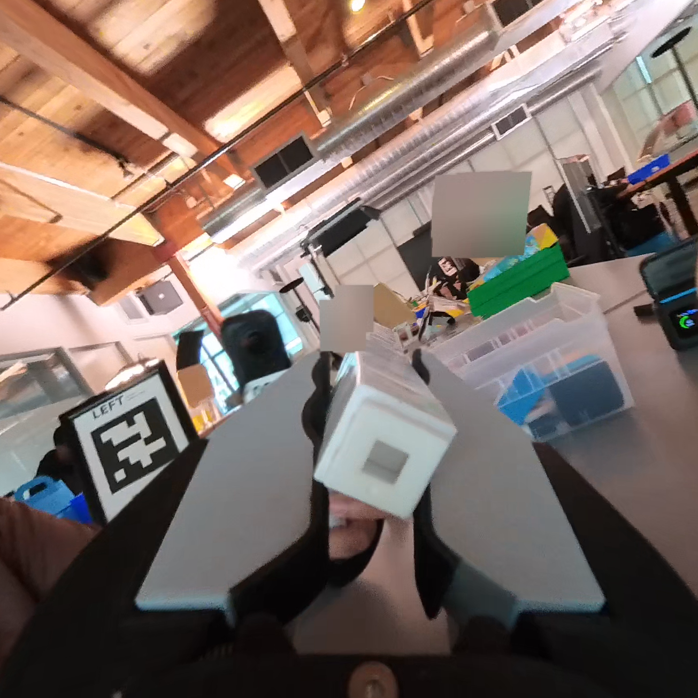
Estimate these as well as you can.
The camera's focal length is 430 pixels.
| depth gap the white bar at 383,442 vs the spot at 601,680 | 2.6 centimetres. |
| the spot at 254,422 range from camera | 9.9 centimetres. |
| the spot at 66,679 distance from viewpoint | 5.2 centimetres. |
| lens-to-spot at 357,120 distance | 460.9 centimetres. |
| d(the spot at 357,120, the white bar at 383,442) | 506.9 centimetres. |
| deeper object, the spot at 129,620 vs the spot at 518,453 | The spot at 518,453. |
| distance camera to the spot at 110,138 | 409.3 centimetres. |
